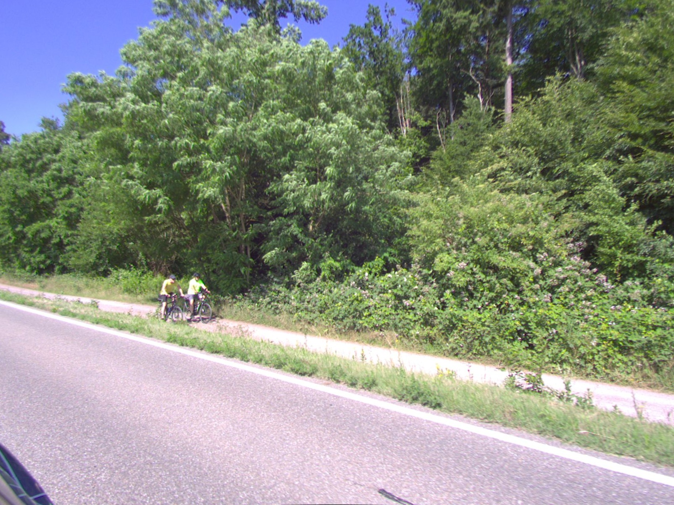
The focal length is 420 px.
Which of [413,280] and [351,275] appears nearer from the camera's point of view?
[413,280]

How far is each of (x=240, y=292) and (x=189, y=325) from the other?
10.5 feet

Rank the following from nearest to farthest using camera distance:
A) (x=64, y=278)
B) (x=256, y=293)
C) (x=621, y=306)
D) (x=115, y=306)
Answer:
(x=621, y=306), (x=256, y=293), (x=115, y=306), (x=64, y=278)

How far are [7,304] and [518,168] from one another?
19153 millimetres

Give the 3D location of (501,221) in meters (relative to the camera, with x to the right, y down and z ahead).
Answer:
(4.77, -0.86, 12.20)

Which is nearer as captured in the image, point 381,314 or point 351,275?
point 381,314

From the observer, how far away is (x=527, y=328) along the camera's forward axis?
10247 millimetres

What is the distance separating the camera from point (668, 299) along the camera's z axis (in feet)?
33.3

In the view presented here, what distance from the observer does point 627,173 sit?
1270 centimetres

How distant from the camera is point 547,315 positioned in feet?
36.1

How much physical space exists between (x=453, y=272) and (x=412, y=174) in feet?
15.3

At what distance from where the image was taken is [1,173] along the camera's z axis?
3553 cm

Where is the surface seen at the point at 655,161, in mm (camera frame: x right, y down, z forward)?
(8662, -2407, 11418)

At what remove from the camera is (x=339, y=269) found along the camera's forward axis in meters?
16.1

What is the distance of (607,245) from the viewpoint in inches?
495

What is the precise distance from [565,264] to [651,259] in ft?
6.98

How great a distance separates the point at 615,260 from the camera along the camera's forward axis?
11.3 m

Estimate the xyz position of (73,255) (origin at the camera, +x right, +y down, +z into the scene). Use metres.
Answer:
(-21.56, 0.21, 34.38)

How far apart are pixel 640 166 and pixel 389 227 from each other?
9.02 meters

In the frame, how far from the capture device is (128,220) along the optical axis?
61.2 ft

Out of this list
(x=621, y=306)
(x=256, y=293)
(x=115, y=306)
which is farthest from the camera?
(x=115, y=306)

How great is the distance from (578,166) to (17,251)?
42549 millimetres

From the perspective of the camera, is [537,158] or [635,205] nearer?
[635,205]
